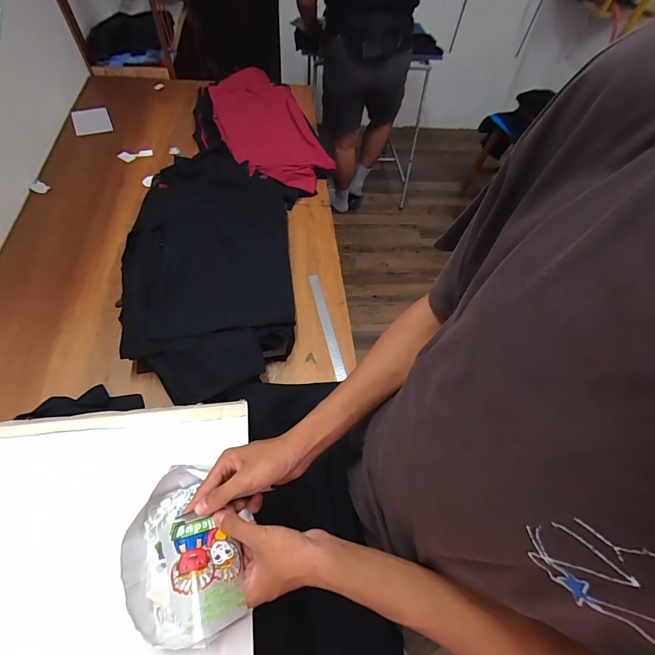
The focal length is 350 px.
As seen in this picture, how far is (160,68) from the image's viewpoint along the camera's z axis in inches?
52.53

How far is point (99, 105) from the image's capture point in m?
1.21

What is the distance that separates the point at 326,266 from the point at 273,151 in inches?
16.57

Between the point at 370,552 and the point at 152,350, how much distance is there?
55.3 centimetres

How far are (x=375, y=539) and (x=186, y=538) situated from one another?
0.802 ft

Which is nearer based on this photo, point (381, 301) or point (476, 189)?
point (381, 301)

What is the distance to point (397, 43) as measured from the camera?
150.7 cm

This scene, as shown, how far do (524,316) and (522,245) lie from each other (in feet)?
0.20

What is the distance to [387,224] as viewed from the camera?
2257mm

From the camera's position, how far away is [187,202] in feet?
2.95

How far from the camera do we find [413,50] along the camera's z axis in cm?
171.7

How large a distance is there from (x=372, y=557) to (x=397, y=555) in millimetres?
31

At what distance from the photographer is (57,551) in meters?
0.47

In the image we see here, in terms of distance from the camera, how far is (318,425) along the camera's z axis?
0.43 metres

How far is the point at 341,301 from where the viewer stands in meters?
0.93

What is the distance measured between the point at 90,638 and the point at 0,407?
545 mm

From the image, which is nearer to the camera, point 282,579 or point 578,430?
point 578,430

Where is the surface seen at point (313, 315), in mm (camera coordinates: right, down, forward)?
(-35, -31, 883)

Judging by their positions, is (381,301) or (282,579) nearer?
(282,579)

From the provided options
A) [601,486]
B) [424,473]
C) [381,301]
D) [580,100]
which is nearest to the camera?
[601,486]

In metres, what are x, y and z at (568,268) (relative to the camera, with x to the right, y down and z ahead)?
(0.152, -0.037, 0.217)

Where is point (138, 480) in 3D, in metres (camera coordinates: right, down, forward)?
(-0.289, 0.234, 0.528)

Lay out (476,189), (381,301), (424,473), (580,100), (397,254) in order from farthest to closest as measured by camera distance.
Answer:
(476,189) > (397,254) > (381,301) > (424,473) > (580,100)
